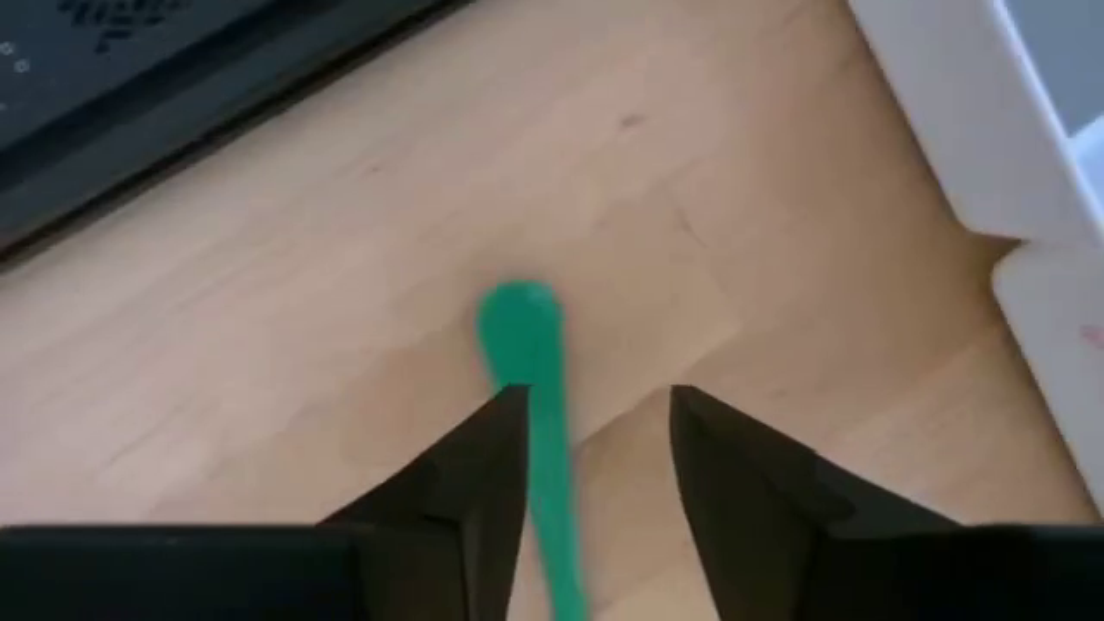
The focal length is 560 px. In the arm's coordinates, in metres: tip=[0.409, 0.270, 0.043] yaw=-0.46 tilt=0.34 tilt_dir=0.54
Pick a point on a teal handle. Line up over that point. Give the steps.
Teal handle: at (520, 311)
Where the gripper would land: (567, 378)
Gap right in the image ≈ -0.012 m
Gap up in the image ≈ 0.018 m
Image right, in the arm's axes = (cos(yaw), sin(yaw)) = (cos(-0.46), sin(-0.46)) = (0.896, -0.444)
Image up, in the arm's axes = (-sin(yaw), cos(yaw)) = (0.444, 0.896)
Move = gap right × image right + gap up × image up = -0.012 × (0.896, -0.444) + 0.018 × (0.444, 0.896) = (-0.003, 0.021) m
New position = tip + move = (0.409, 0.270) + (-0.003, 0.021) = (0.406, 0.291) m
Distance to move = √((-0.003)² + 0.021²) = 0.021 m
Lined up before moving (within 0.02 m)? 0.021 ≥ 0.02, so no
